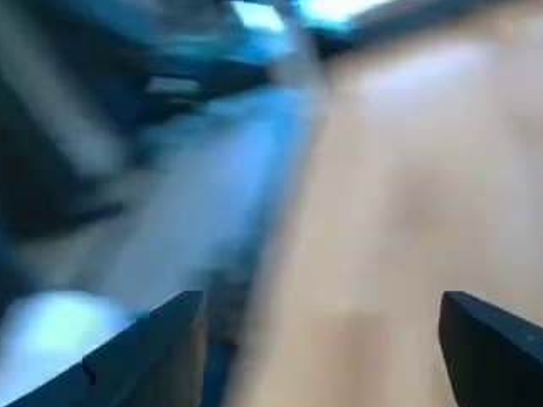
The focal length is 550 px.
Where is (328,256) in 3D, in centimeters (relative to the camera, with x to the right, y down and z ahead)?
(4.5, 4.2, 42.5)

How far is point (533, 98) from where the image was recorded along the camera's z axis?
1.497 ft

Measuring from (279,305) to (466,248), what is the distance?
141mm

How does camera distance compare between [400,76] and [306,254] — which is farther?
[400,76]

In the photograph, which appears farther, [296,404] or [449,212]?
[449,212]

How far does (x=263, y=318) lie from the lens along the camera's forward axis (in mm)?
406

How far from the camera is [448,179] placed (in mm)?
429

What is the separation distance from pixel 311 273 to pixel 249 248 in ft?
0.269

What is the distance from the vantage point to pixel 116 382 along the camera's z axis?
67 mm

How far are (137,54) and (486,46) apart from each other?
0.483m

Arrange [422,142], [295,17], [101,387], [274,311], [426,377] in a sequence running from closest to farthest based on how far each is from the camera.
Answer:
[101,387] < [426,377] < [274,311] < [422,142] < [295,17]

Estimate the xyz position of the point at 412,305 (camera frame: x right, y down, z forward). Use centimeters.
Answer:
(9.2, 6.6, 35.1)

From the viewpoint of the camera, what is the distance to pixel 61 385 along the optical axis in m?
0.066

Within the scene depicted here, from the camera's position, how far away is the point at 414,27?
0.666 m

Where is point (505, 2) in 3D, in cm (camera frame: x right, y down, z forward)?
(26.4, -22.6, 61.0)

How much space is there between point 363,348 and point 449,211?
0.129 m

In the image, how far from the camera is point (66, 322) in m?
0.632

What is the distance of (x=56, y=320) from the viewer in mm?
628

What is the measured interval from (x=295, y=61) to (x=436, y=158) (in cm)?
27.8

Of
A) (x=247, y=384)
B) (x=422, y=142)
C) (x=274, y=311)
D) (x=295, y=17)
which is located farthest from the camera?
(x=295, y=17)

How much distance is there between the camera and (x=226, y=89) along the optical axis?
796 millimetres

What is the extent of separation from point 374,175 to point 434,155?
54 millimetres

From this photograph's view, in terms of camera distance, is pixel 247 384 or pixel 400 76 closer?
pixel 247 384
